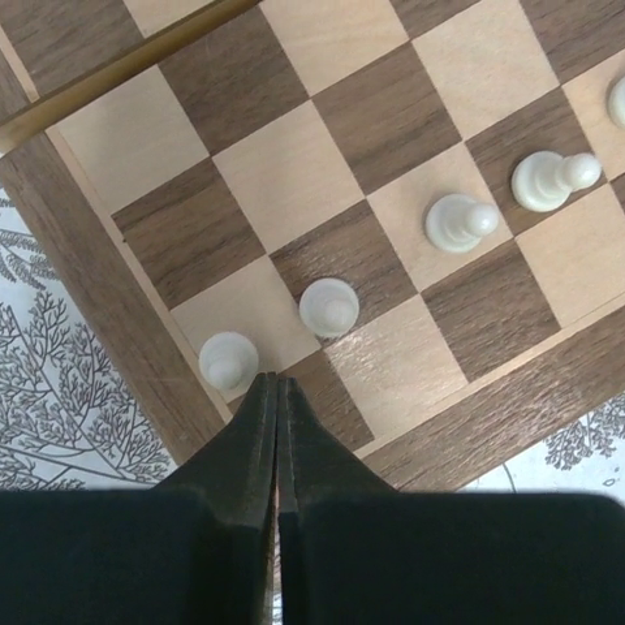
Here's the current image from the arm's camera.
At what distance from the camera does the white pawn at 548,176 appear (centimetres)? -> Maybe 14 centimetres.
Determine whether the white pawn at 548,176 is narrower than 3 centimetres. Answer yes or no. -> yes
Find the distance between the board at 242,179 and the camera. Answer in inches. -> That's 6 inches.
